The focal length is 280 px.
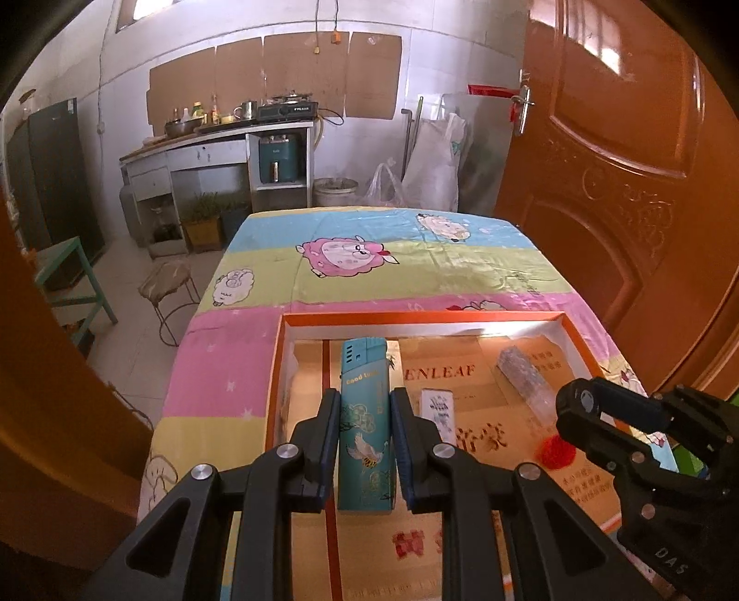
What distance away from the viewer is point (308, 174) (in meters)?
1.348

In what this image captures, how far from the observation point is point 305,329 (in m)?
0.246

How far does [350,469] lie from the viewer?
4.04 inches

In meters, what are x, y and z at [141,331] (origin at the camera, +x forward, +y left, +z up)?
(1.080, 1.119, -0.038)

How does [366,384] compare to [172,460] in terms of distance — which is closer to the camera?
[366,384]

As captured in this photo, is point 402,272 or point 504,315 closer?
point 504,315

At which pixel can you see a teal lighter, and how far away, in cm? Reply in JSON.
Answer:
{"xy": [365, 444], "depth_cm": 10.8}

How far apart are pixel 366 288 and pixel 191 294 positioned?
4.111 ft

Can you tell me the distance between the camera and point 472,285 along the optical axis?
0.342 m

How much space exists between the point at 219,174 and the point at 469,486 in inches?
77.99

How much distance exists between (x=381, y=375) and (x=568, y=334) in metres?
0.253

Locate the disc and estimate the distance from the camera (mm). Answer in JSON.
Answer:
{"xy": [556, 452], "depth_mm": 171}

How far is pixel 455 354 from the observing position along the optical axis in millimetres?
255

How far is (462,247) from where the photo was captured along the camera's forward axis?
418 millimetres

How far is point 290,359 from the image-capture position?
0.774ft

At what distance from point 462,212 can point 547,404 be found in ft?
4.741

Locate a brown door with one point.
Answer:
(624,185)

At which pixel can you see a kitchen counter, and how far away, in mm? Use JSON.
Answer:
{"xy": [222, 139], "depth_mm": 1109}

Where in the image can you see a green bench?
[91, 276]

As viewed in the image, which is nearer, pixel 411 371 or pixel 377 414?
pixel 377 414

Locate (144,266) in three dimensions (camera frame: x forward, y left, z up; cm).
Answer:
(144.7, 150.0, 38.4)

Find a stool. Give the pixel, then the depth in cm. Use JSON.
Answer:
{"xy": [166, 282], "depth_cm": 91.1}

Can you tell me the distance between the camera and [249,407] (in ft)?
0.666
